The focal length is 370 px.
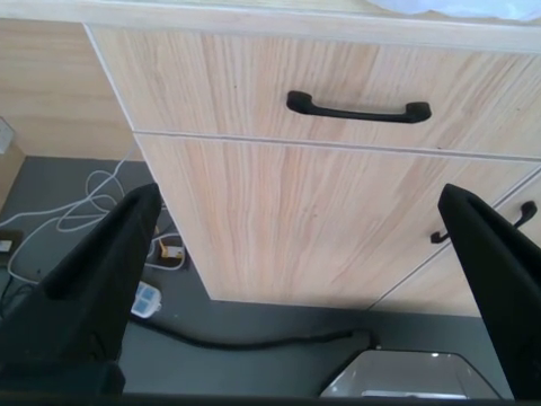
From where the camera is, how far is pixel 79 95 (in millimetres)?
938

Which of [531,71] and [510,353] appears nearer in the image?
[510,353]

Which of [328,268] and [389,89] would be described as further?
[328,268]

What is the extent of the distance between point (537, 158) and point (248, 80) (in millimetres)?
308

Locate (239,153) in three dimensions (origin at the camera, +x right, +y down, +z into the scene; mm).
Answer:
(-33, -53, 406)

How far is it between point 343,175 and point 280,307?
648 mm

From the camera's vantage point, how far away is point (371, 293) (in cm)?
85.0

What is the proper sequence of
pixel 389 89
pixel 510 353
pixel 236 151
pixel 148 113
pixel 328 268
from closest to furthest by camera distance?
1. pixel 510 353
2. pixel 389 89
3. pixel 148 113
4. pixel 236 151
5. pixel 328 268

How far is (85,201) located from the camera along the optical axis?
109.4 centimetres

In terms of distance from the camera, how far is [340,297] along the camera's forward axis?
88.1 centimetres

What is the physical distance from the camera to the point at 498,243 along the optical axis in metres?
0.101

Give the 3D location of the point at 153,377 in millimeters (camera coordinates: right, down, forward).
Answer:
(-284, 425, 910)

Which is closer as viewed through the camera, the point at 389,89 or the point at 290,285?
the point at 389,89

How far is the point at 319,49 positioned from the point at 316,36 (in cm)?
1.2

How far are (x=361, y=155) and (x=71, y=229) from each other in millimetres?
936

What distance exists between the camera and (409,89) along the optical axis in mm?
315

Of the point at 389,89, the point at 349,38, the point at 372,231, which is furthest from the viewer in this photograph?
the point at 372,231

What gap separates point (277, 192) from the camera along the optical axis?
0.472 m

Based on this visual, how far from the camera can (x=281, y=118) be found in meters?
0.355

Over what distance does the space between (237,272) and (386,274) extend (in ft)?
0.959

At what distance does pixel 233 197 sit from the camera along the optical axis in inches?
19.27

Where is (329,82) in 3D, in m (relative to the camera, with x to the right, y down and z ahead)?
(0.049, -0.100, 0.313)

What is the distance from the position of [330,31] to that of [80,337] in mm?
259
